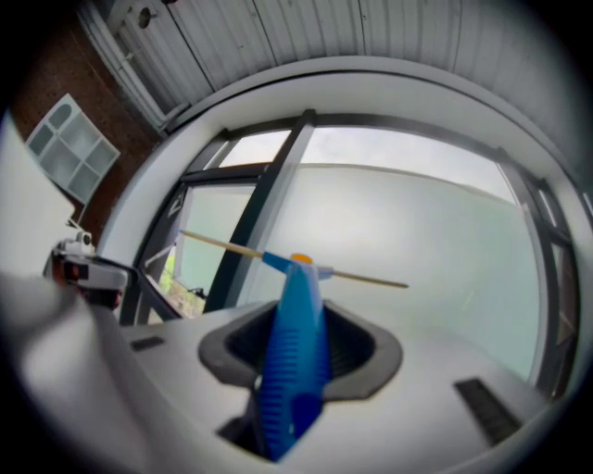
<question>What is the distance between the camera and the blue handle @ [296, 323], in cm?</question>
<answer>7.4 centimeters or so.</answer>
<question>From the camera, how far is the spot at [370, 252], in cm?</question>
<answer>Depth: 46.5 centimeters.</answer>
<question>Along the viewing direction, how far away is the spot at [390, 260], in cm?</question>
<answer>The spot at [390, 260] sits about 43.4 centimeters away.</answer>
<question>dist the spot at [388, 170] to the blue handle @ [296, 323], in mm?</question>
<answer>approx 781 millimeters</answer>
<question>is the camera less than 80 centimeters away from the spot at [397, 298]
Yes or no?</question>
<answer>yes</answer>
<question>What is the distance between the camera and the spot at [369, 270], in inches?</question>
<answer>It's about 17.3 inches away.</answer>
